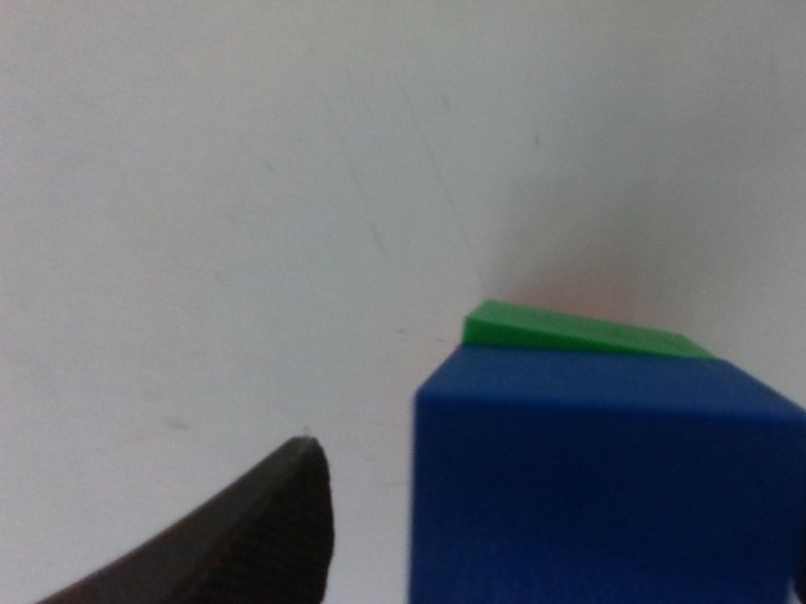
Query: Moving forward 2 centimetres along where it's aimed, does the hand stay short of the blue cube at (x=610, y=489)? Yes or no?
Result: no
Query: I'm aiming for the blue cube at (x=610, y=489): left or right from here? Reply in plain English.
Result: The lateral correction needed for the blue cube at (x=610, y=489) is to the right.
